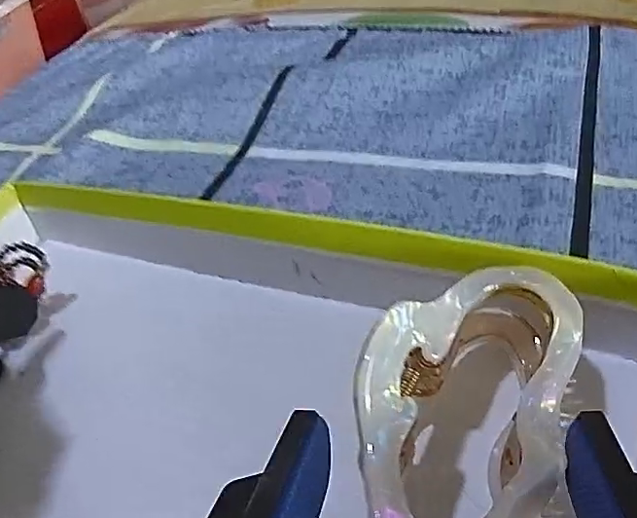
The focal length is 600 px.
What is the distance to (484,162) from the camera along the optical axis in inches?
9.76

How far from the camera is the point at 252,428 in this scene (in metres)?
0.171

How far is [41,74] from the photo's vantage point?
462mm

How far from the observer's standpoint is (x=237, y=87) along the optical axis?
12.87 inches

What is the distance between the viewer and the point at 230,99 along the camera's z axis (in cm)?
31.8

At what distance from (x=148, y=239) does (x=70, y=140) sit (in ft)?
0.525

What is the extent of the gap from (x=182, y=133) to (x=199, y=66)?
0.273 feet

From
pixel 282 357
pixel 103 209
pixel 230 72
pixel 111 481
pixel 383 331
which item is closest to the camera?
pixel 383 331

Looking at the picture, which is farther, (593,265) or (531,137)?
(531,137)

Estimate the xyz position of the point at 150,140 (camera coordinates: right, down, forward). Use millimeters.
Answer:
(-94, -64, 317)

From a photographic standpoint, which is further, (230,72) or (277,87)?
(230,72)

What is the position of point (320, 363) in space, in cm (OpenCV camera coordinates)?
(0.0, 3.2, 18.3)

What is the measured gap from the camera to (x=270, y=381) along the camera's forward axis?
0.182 metres

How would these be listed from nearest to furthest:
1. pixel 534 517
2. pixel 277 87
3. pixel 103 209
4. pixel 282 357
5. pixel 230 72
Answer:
1. pixel 534 517
2. pixel 282 357
3. pixel 103 209
4. pixel 277 87
5. pixel 230 72

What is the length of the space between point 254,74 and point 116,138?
8.8 cm

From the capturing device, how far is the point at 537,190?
227 millimetres

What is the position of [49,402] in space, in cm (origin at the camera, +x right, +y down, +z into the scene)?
(-9.8, 4.9, 19.4)

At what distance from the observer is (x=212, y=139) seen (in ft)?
0.997

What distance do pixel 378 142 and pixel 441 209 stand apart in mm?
59

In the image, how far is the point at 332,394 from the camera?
0.174m

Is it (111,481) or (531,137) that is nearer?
(111,481)

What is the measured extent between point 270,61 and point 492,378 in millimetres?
252

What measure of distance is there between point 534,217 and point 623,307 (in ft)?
0.239
